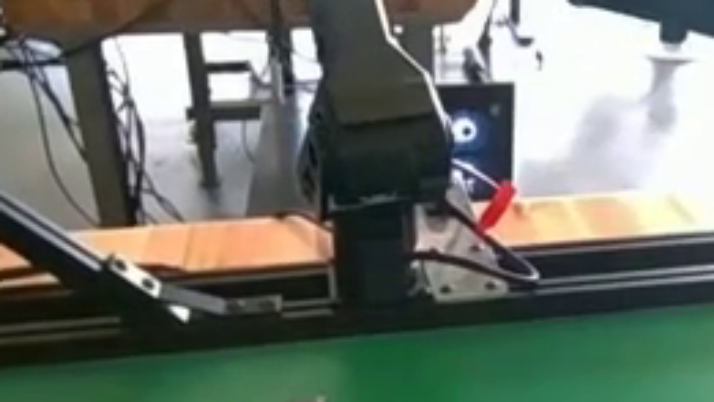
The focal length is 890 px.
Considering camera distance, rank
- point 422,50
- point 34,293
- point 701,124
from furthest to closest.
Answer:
point 701,124
point 422,50
point 34,293

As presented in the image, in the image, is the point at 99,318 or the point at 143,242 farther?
the point at 143,242

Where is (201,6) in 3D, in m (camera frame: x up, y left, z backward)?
(0.321, 0.253, -1.579)

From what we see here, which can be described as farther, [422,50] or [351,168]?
[422,50]

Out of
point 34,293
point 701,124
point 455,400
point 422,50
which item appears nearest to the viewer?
point 455,400

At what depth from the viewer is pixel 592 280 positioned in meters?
0.609

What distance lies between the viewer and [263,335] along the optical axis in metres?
0.586

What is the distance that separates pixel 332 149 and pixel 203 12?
3.662 ft

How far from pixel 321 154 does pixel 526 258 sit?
189 millimetres

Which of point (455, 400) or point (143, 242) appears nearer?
point (455, 400)

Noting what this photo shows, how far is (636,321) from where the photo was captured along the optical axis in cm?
58.3

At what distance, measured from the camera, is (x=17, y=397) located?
554 millimetres

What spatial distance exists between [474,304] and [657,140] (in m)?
2.549

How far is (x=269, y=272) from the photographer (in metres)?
0.634

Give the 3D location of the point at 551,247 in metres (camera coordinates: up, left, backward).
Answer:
(-0.034, -0.146, -0.652)

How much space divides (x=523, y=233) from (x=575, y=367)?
18.1 centimetres

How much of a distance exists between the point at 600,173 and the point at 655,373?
227.3 cm

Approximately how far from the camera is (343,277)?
0.592m

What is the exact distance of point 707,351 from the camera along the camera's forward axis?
54.6cm

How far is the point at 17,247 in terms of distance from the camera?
0.547m

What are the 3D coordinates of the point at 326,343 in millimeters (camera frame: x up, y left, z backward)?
(-93, 18, -584)

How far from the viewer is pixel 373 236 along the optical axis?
1.874 feet

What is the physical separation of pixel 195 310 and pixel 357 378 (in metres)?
0.114
